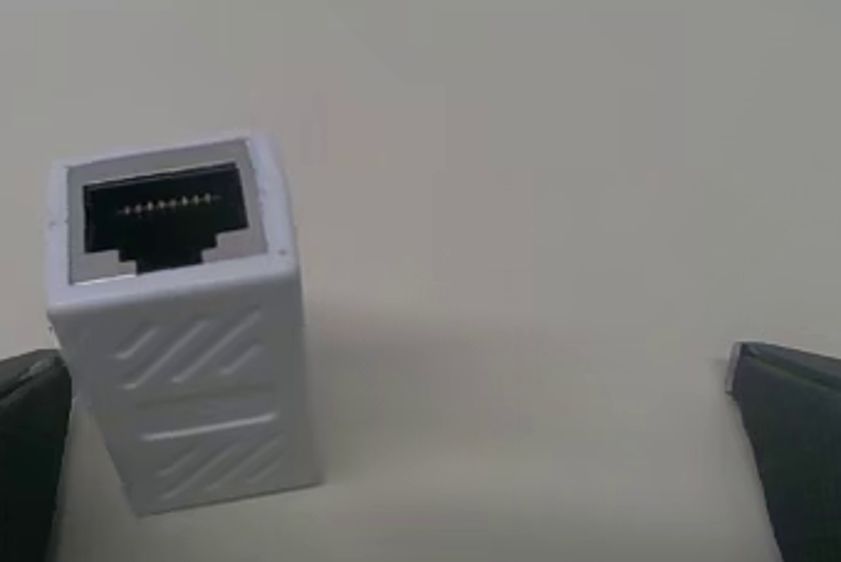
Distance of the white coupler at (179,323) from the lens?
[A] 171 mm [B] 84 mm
[B] 84 mm
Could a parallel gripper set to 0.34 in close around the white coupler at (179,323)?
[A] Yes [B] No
[B] No
